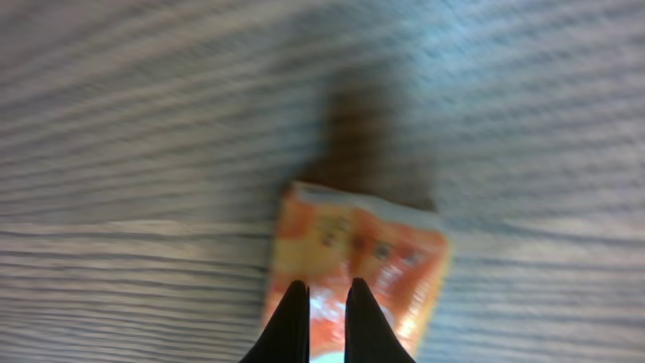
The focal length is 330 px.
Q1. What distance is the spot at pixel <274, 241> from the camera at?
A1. About 0.127m

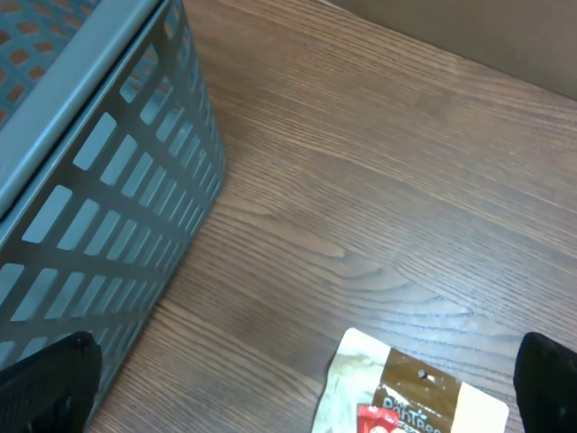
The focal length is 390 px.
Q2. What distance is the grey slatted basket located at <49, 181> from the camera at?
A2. About 0.152m

